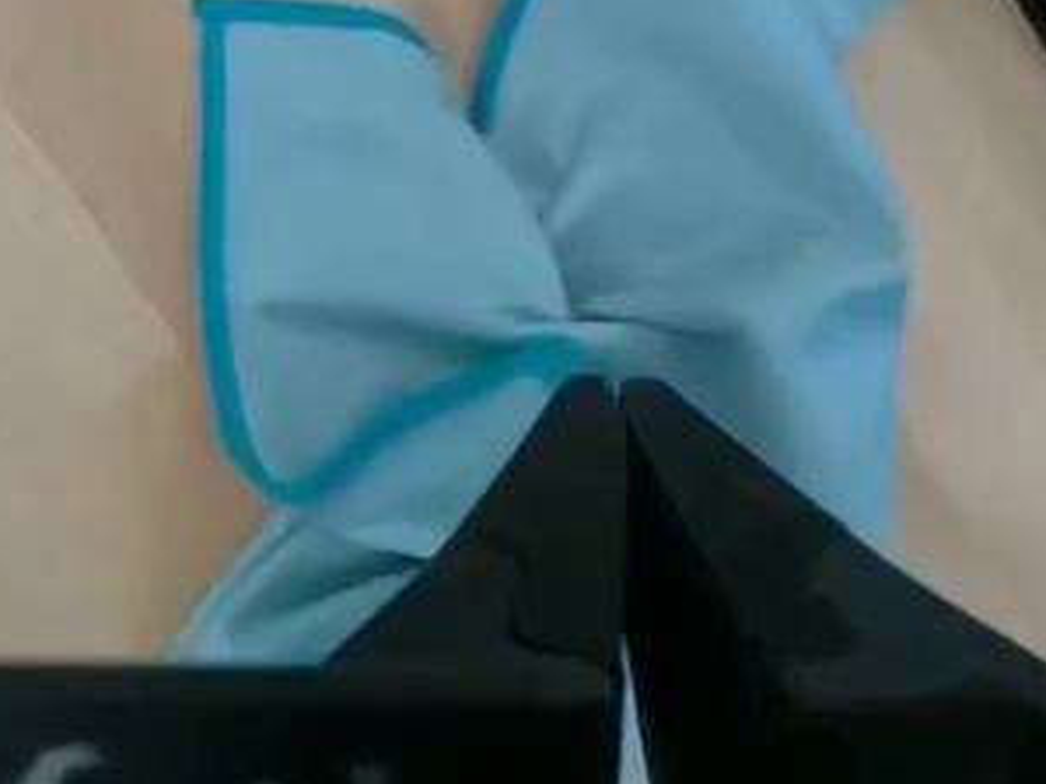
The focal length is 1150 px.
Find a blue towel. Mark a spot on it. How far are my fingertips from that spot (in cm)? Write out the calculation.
Where the fingertips would meet: at (634, 455), depth ≈ 10.9 cm
Blue towel: at (634, 232), depth ≈ 28.1 cm
Ahead = object depth - fingertip depth = 28.1 - 10.9 = 17.2 cm
Right of the fingertips ≈ 1.7 cm
Down from the fingertips ≈ -2.5 cm
Distance = √(ahead² + right² + down²) = √(17.2² + 1.7² + (-2.5)²) = 17.5 cm
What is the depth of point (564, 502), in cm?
7.8
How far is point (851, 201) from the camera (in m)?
0.272
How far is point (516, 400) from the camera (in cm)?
27.8
